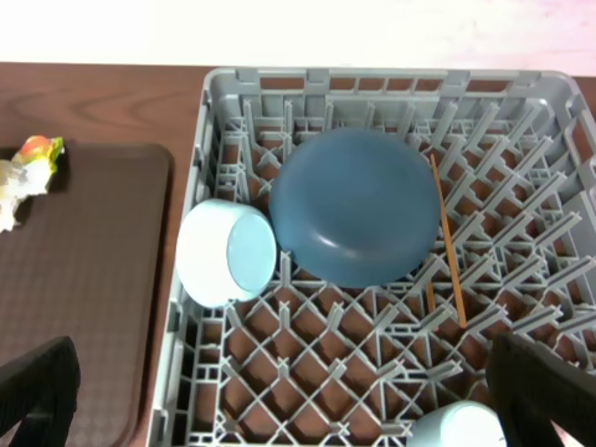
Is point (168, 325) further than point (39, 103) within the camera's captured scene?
No

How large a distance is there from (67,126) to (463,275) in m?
0.609

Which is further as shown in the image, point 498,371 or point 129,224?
point 129,224

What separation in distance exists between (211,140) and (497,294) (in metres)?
0.405

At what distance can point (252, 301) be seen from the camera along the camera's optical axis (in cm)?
48.0

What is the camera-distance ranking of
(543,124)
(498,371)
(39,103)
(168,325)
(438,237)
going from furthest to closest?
(39,103) → (543,124) → (438,237) → (168,325) → (498,371)

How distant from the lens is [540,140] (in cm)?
57.0

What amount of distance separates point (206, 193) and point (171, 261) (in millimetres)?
99

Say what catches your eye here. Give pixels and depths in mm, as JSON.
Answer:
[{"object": "grey dishwasher rack", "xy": [388, 81], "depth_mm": 555}, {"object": "upturned dark blue bowl", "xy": [355, 204], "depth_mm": 432}, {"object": "light blue cup", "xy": [225, 252], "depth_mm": 391}, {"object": "white rounded dish", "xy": [455, 426], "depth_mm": 324}]

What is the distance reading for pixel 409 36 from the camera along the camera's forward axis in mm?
623

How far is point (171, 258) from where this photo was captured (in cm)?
51.2

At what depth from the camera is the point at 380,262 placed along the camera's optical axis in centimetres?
42.1

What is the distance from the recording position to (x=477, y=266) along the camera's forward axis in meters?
0.495

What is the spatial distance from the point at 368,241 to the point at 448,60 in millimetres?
410

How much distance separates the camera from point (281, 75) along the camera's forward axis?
54.1 centimetres

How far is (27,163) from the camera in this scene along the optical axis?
0.537 metres

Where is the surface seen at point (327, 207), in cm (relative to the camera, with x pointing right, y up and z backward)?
(3.0, 1.6, -42.9)

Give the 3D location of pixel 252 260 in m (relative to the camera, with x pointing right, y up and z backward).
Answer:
(-0.048, -0.038, -0.423)
